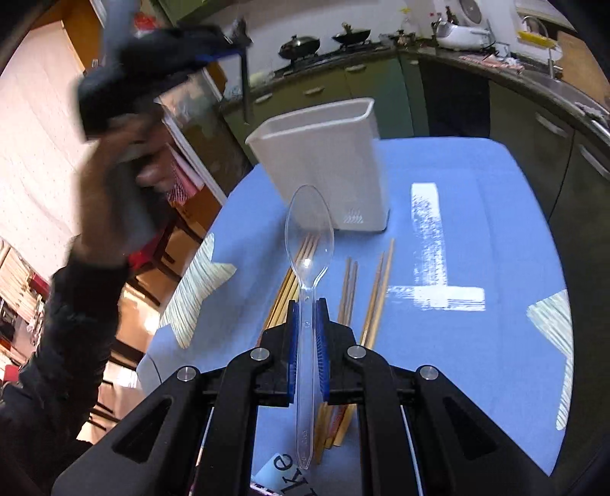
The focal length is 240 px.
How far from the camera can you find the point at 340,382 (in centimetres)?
6.9

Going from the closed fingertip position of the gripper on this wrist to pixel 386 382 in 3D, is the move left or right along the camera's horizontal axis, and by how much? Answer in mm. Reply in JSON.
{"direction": "right", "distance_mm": 25}

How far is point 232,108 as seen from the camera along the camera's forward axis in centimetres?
134.1

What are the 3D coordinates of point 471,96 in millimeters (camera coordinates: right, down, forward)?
(683, -632, 609)

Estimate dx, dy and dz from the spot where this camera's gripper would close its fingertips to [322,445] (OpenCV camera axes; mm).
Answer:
(17, 143, 33)

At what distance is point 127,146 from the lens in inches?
4.46

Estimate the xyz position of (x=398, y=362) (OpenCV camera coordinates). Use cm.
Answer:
(9.1, 10.5, 19.3)

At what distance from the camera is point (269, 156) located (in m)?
0.251

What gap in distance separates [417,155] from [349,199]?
215mm

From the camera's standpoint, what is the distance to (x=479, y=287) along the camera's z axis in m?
0.198

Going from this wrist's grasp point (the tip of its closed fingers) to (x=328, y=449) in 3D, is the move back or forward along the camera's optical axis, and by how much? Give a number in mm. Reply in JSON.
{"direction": "forward", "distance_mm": 32}

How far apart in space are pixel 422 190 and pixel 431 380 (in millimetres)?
315

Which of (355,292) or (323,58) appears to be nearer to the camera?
(355,292)

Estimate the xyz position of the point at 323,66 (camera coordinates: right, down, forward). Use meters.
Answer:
(0.128, -1.164, 1.141)

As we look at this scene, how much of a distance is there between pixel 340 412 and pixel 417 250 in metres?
0.199

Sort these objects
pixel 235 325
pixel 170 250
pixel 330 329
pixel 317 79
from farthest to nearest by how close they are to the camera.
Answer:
1. pixel 170 250
2. pixel 317 79
3. pixel 235 325
4. pixel 330 329

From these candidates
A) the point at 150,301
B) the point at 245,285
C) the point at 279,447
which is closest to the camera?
the point at 279,447

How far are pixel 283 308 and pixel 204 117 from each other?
1.445 meters

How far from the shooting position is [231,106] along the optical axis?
1331mm

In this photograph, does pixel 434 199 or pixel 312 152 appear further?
pixel 434 199

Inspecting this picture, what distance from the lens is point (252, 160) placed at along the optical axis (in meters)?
1.684

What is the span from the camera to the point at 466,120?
29.29 inches

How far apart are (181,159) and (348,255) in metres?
1.112

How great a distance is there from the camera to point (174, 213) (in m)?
1.429

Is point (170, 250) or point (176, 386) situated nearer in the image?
point (176, 386)

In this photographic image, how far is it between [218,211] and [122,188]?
1.296 m

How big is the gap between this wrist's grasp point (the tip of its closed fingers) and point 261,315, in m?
0.171
